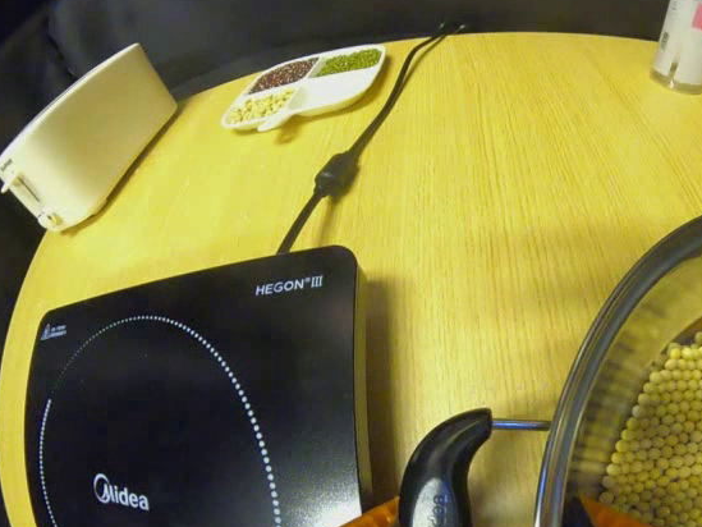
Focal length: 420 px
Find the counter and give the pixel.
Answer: column 509, row 201
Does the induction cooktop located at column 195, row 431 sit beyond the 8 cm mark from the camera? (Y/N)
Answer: Y
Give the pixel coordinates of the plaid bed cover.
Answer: I don't see any plaid bed cover in this image.
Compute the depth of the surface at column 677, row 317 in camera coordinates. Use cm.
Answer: ~12.7 cm
